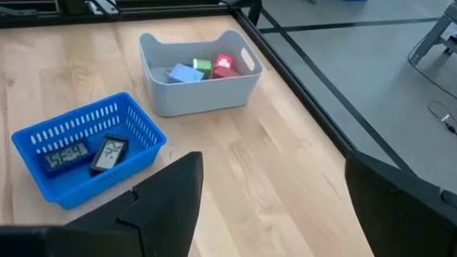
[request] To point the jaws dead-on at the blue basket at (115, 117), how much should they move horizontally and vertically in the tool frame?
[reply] Move 20.8 centimeters left and 11.8 centimeters down.
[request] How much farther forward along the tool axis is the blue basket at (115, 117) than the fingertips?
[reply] About 33.6 centimeters, forward only.
